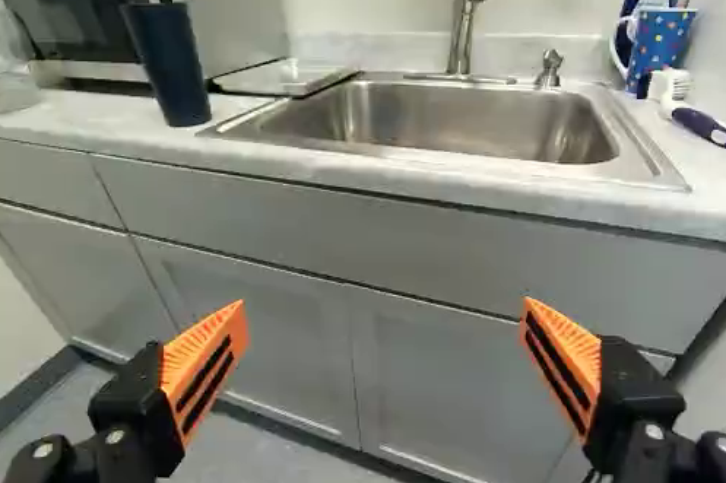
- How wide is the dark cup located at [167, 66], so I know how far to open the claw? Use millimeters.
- 79 mm.
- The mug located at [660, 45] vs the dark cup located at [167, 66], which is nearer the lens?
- The dark cup.
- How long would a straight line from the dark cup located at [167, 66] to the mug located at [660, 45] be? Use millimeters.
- 822 mm.
